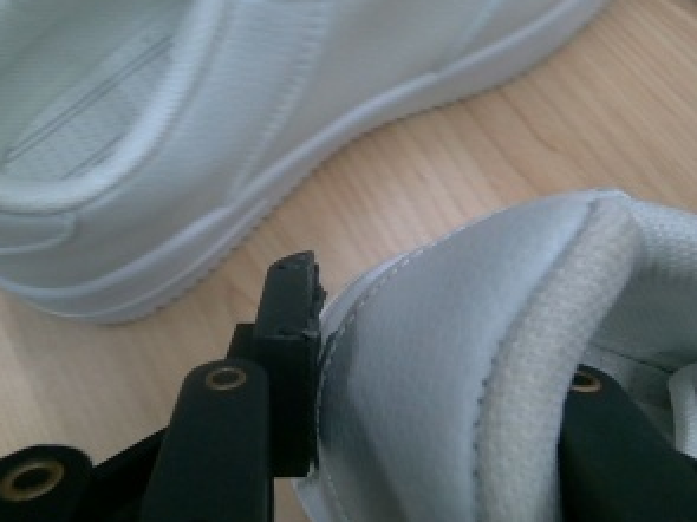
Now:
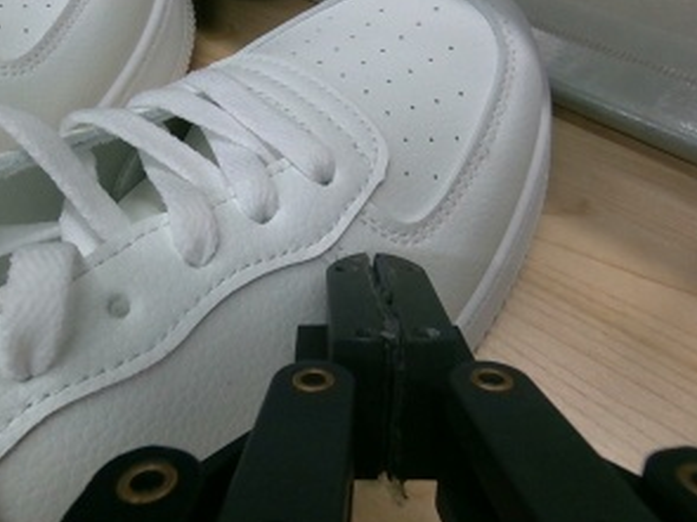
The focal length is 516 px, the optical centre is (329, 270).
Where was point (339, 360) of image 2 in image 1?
on the gripper
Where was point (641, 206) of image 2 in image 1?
out of view
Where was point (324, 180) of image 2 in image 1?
out of view
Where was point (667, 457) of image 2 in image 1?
on the gripper
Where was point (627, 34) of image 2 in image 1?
out of view
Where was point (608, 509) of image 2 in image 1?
on the gripper
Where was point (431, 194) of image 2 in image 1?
out of view
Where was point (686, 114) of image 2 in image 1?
out of view
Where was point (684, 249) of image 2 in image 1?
out of view
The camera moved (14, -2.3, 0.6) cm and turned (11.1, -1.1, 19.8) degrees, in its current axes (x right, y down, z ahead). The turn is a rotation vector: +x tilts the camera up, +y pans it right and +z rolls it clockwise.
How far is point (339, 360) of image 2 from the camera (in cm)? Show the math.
Match in image 1: it moves with the camera, so can't triangulate
Depth by eye ≈ 7.6 cm
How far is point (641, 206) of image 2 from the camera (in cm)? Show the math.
Match in image 1: out of view, so can't triangulate
Depth by eye ≈ 16.5 cm
